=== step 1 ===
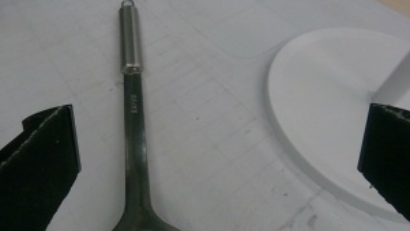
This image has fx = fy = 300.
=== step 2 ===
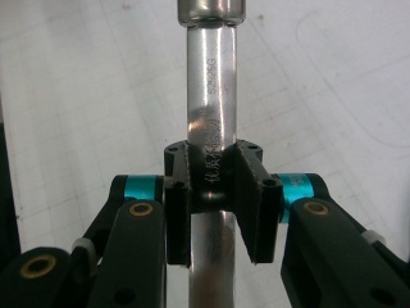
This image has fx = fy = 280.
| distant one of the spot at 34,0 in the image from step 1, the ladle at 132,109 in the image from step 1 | the spot at 34,0 in the image from step 1 |
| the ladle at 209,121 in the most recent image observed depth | 10 cm |
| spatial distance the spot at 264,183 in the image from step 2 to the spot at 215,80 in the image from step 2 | 4 cm |
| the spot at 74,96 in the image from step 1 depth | 26 cm |
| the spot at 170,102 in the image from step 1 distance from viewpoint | 27 cm |
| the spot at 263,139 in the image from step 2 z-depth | 22 cm |
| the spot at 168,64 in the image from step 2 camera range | 25 cm |
